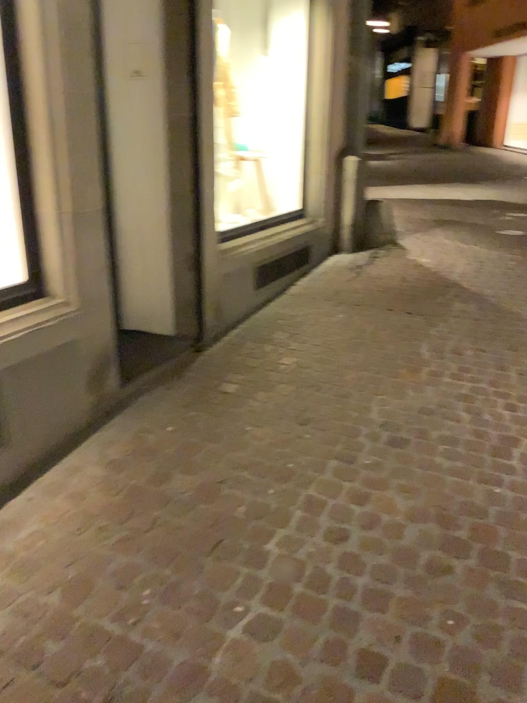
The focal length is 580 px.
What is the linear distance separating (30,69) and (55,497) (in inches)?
60.8

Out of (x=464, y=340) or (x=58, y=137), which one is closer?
(x=58, y=137)

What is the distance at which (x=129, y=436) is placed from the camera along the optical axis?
2.44 metres

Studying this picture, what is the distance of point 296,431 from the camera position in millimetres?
2510

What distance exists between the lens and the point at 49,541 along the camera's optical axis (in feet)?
6.22

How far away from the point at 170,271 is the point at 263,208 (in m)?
1.86

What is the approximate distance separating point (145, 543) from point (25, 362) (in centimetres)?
81

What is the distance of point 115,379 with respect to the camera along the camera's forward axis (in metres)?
2.74

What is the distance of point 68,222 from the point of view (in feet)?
7.51

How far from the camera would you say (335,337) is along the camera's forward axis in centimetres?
347

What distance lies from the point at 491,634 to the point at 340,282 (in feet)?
10.5

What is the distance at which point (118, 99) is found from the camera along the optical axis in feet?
10.3

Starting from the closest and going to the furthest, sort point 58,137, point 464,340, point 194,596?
point 194,596
point 58,137
point 464,340

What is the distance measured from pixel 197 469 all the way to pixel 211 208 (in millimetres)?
1619

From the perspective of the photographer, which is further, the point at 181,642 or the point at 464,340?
the point at 464,340

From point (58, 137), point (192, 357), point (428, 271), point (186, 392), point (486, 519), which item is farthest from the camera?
point (428, 271)

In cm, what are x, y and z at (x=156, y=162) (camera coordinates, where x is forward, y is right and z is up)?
(315, -57, 98)

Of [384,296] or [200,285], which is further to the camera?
[384,296]

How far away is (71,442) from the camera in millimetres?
2424

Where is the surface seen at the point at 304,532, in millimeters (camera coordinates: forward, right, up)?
(1931, 140, -626)

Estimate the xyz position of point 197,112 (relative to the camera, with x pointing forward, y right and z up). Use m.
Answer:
(2.99, -0.33, 1.18)

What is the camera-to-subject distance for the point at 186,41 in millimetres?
2912

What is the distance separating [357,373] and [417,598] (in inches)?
57.8
